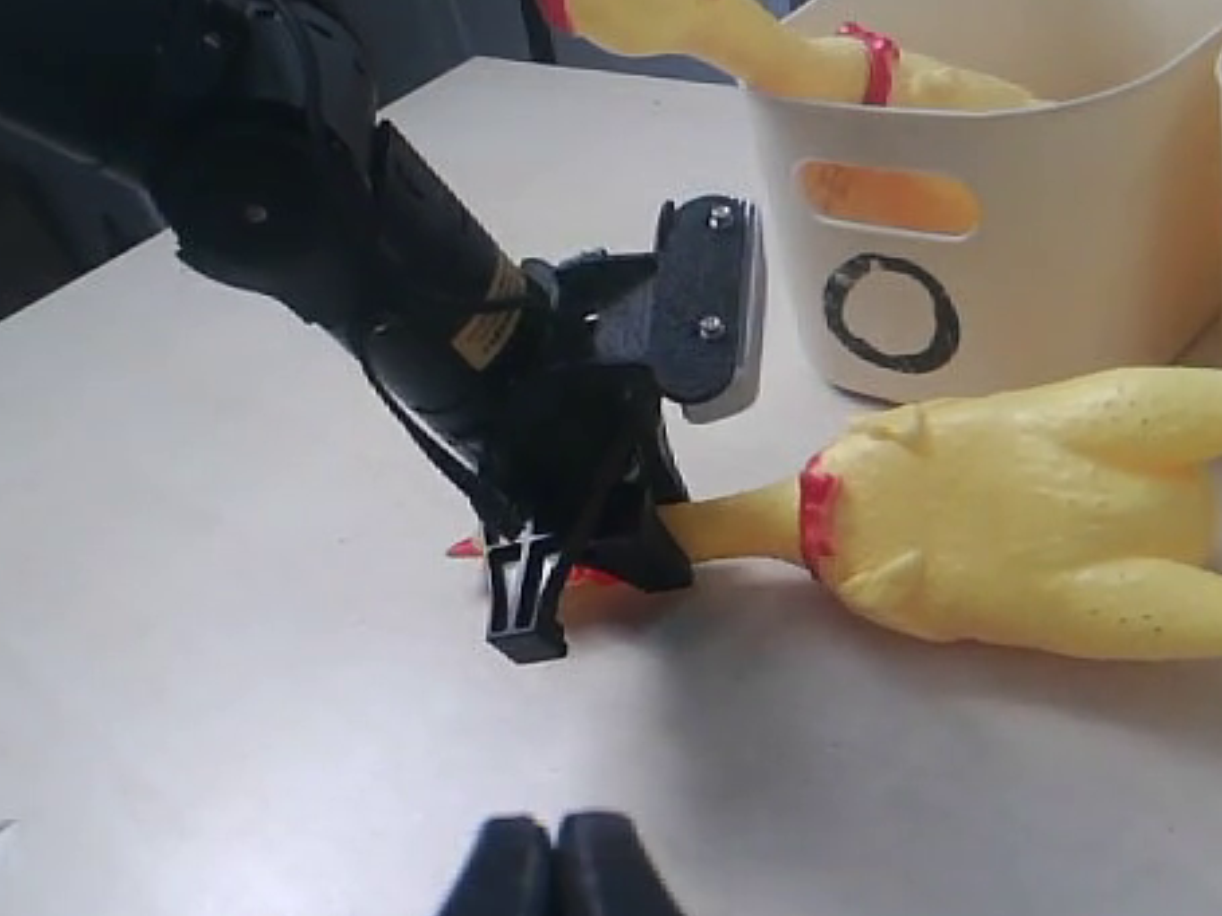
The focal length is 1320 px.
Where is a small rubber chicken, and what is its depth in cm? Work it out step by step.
Position in the image: (1038, 517)
Endpoints: (1040, 388), (1040, 648)
Span in the image = 648 - 388 = 260 px
Real span ≈ 8.5 cm
Depth = focal length × real span / span in the image = 1320 × 8.5 / 260 = 43.2 cm
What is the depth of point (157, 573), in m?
0.641
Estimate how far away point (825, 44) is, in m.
0.508
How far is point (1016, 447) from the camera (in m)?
0.431
